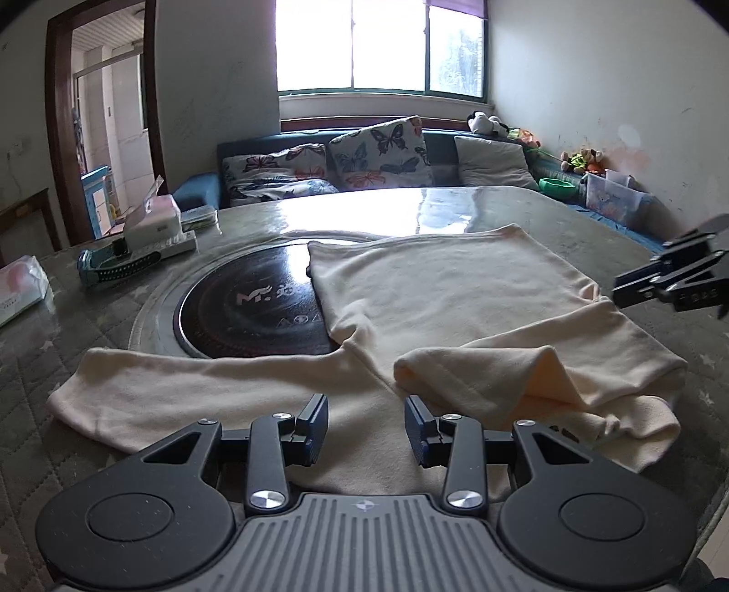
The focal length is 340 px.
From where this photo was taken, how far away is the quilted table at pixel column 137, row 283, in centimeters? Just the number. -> 34.2
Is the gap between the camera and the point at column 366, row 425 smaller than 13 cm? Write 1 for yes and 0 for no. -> 0
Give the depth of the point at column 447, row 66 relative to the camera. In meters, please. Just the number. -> 2.443
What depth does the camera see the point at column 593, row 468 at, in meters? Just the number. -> 0.061
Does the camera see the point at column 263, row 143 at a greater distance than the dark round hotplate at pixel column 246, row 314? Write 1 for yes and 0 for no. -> 1
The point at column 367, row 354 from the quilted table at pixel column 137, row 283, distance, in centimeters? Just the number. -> 31.0
